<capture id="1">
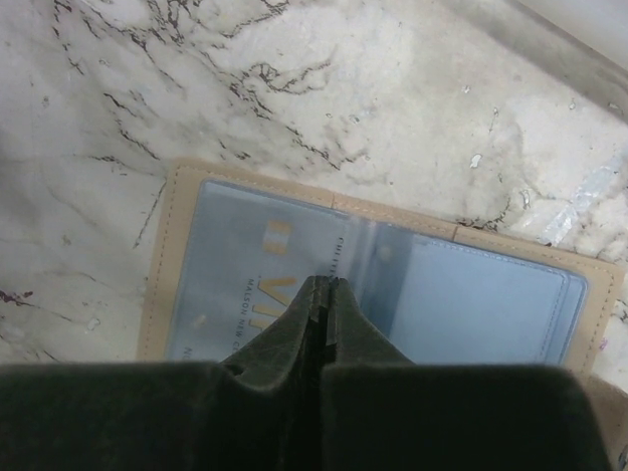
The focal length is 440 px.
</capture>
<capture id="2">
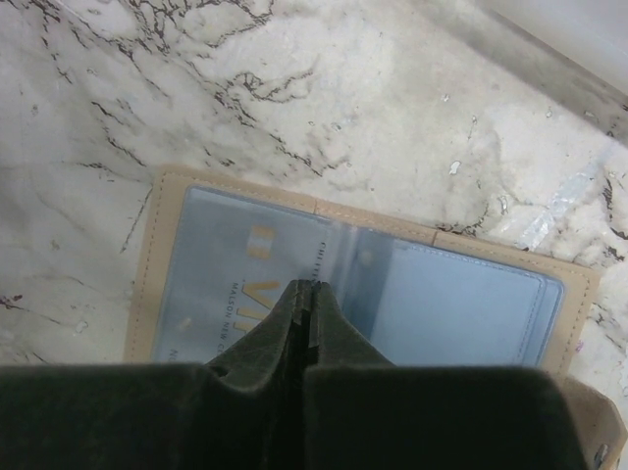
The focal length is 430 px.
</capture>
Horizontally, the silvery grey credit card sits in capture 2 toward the right.
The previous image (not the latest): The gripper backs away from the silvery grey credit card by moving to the left.
